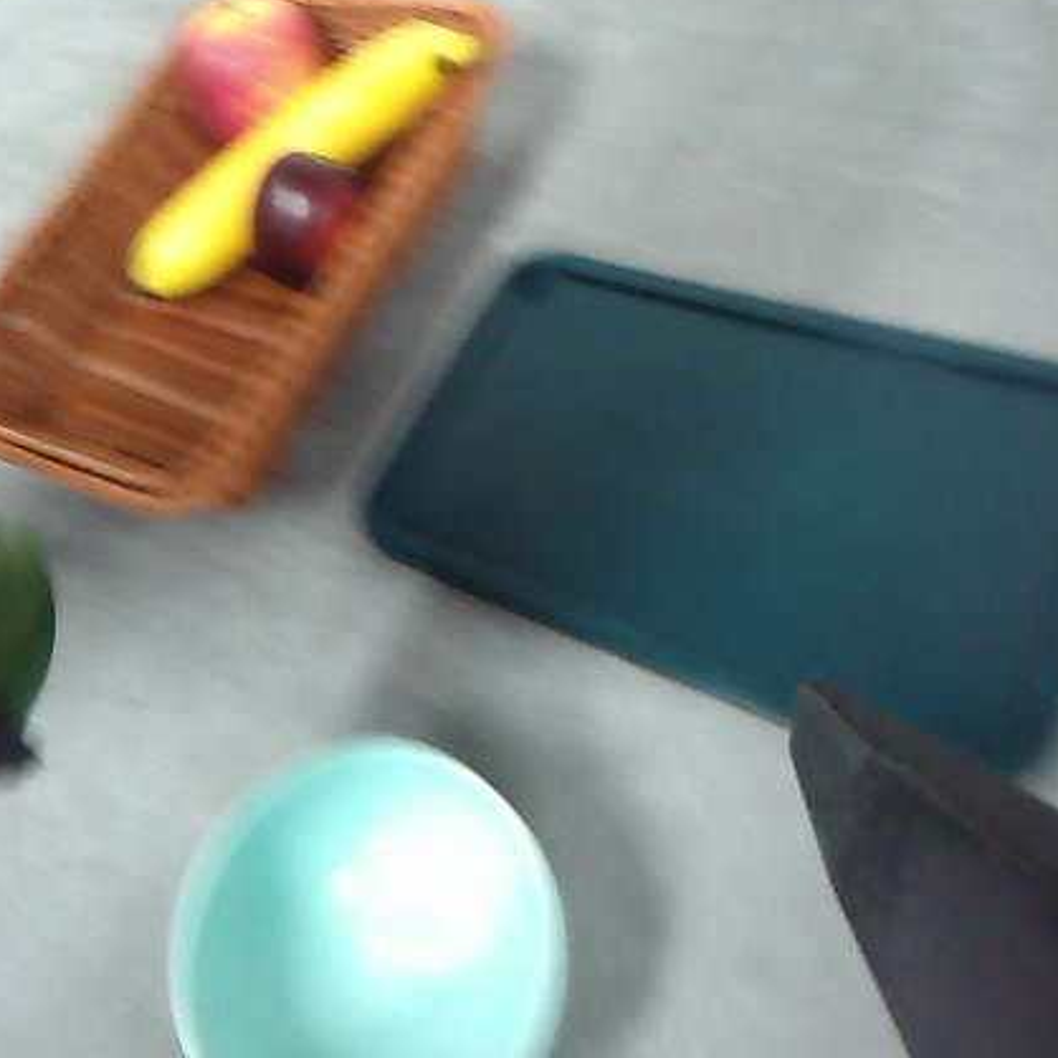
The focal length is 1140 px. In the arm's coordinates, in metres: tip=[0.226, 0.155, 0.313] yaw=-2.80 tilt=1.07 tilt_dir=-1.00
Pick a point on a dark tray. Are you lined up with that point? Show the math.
Dark tray: pixel (747, 494)
Spot straight below the gripper: below the picture
Offset right in the picture ≈ 0.041 m
Offset up in the picture ≈ 0.198 m
Picture right, in the arm's axes = (cos(yaw), sin(yaw)) = (cos(-2.80), sin(-2.80)) = (-0.942, -0.335)
Picture up, in the arm's axes = (-sin(yaw), cos(yaw)) = (0.335, -0.942)
Move = offset right × picture right + offset up × picture up = 0.041 × (-0.942, -0.335) + 0.198 × (0.335, -0.942) = (0.028, -0.200) m
Goal = tip + move = (0.226, 0.155) + (0.028, -0.200) = (0.254, -0.045) m
Distance to move = √(0.028² + (-0.200)²) = 0.202 m
Lined up (within 0.02 m)? 0.202 ≥ 0.02, so no
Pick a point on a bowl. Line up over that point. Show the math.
Bowl: pixel (370, 907)
Spot straight below the gripper: below the picture
Offset right in the picture ≈ -0.114 m
Offset up in the picture ≈ 0.065 m
Picture right, in the arm's axes = (cos(yaw), sin(yaw)) = (cos(-2.80), sin(-2.80)) = (-0.942, -0.335)
Picture up, in the arm's axes = (-sin(yaw), cos(yaw)) = (0.335, -0.942)
Move = offset right × picture right + offset up × picture up = -0.114 × (-0.942, -0.335) + 0.065 × (0.335, -0.942) = (0.129, -0.023) m
Goal = tip + move = (0.226, 0.155) + (0.129, -0.023) = (0.355, 0.132) m
Distance to move = √(0.129² + (-0.023)²) = 0.131 m
Lined up already (within 0.02 m)? 0.131 ≥ 0.02, so no
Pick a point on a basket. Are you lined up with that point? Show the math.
Basket: pixel (158, 406)
Spot straight below the gripper: below the picture
Offset right in the picture ≈ -0.215 m
Offset up in the picture ≈ 0.302 m
Picture right, in the arm's axes = (cos(yaw), sin(yaw)) = (cos(-2.80), sin(-2.80)) = (-0.942, -0.335)
Picture up, in the arm's axes = (-sin(yaw), cos(yaw)) = (0.335, -0.942)
Move = offset right × picture right + offset up × picture up = -0.215 × (-0.942, -0.335) + 0.302 × (0.335, -0.942) = (0.304, -0.212) m
Goal = tip + move = (0.226, 0.155) + (0.304, -0.212) = (0.530, -0.057) m
Distance to move = √(0.304² + (-0.212)²) = 0.371 m
Lined up (within 0.02 m)? 0.371 ≥ 0.02, so no
